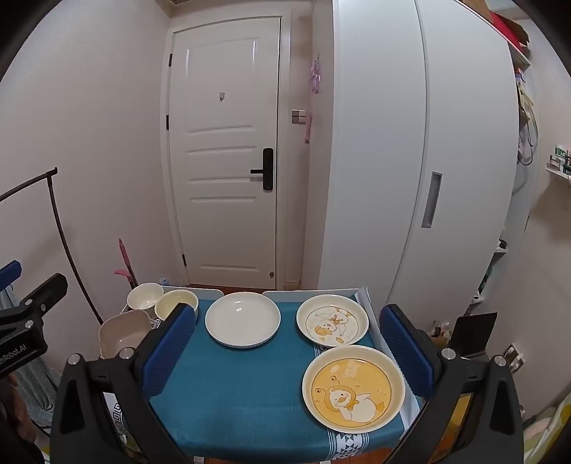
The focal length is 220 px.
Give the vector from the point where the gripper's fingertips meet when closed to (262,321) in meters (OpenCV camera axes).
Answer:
(-0.046, 0.125, 0.293)

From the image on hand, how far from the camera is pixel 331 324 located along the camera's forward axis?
42.2 centimetres

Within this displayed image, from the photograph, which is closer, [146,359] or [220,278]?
[146,359]

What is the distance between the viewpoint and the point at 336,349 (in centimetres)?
33.6

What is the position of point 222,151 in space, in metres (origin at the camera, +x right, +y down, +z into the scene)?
(-0.325, -0.469, 1.046)

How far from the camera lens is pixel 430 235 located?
59.3 centimetres

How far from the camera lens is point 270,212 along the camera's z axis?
1.222m

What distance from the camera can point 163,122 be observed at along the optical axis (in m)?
0.926

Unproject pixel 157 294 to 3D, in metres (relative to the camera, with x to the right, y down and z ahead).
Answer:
(-0.297, 0.124, 0.439)

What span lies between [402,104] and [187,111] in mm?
1009

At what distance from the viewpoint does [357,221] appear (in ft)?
1.965

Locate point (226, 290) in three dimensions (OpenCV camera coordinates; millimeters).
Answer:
(-401, 337, 1436)

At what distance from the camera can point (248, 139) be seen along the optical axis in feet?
3.357

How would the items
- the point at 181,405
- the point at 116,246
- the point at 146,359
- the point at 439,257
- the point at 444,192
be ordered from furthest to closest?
the point at 116,246, the point at 439,257, the point at 444,192, the point at 181,405, the point at 146,359

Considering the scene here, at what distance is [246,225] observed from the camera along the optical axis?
125.6 centimetres

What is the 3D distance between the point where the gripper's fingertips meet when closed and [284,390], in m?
0.263

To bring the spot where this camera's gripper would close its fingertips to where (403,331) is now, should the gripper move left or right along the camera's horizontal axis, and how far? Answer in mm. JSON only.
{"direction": "right", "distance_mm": 49}

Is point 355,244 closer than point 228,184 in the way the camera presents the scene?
Yes

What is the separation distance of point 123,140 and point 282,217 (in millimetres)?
935

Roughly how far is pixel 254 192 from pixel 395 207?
783 mm

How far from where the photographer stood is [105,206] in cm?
64.4

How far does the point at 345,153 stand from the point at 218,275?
1172 millimetres

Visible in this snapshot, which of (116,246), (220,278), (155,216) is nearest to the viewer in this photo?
(116,246)

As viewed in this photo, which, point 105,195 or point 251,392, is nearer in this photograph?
point 251,392

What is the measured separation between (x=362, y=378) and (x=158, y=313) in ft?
1.301

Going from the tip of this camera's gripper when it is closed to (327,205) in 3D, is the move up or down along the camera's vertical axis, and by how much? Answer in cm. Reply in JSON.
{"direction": "up", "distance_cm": 13.5}

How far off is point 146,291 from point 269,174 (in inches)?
34.02
